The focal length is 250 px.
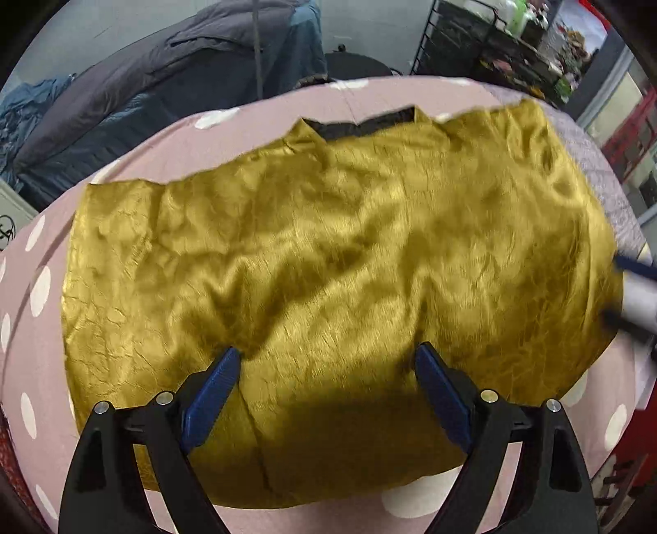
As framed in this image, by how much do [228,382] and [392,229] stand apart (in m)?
0.11

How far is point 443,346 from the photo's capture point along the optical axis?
0.377 ft

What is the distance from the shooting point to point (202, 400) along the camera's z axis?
0.07 metres

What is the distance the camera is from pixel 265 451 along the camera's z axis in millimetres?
97

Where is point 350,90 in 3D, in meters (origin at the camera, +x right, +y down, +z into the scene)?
(0.032, -0.254, 0.275)

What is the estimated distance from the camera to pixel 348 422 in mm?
102

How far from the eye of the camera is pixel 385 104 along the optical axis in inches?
10.22

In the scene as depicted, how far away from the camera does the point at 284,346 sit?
0.11 meters

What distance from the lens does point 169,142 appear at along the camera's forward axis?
25.1 cm

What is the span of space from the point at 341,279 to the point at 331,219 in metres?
0.03

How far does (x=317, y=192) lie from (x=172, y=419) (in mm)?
135

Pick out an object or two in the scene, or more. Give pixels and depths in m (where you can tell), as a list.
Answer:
- shiny gold garment (328, 267): 0.126 m
- pink polka-dot cover (37, 369)
- black wire rack (492, 41)
- black collar band (361, 125)
- dark blue-grey duvet (164, 90): 0.434 m

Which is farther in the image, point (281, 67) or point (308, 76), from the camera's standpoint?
point (308, 76)

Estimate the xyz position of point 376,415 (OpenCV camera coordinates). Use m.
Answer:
(0.023, 0.065, 0.103)

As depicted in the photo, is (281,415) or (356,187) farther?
(356,187)

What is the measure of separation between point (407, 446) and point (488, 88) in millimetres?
532

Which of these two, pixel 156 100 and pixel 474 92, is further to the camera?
pixel 156 100

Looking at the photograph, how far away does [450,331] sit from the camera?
116mm
